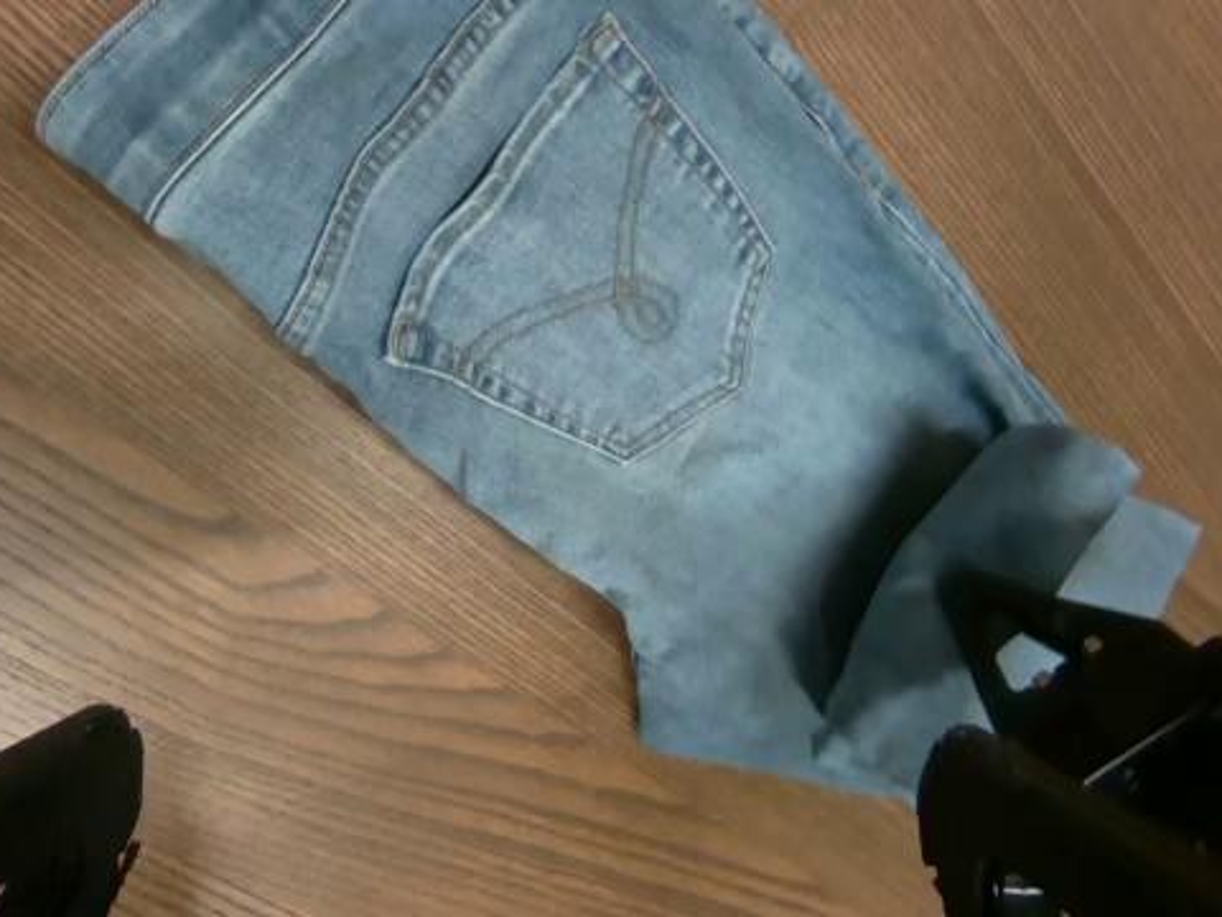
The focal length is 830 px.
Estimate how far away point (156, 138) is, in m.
0.268
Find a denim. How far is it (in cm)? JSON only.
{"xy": [548, 205], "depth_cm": 31.6}
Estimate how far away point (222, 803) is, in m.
0.314
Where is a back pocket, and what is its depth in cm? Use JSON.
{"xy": [589, 271], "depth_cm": 32.7}
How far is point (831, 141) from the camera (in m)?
0.346
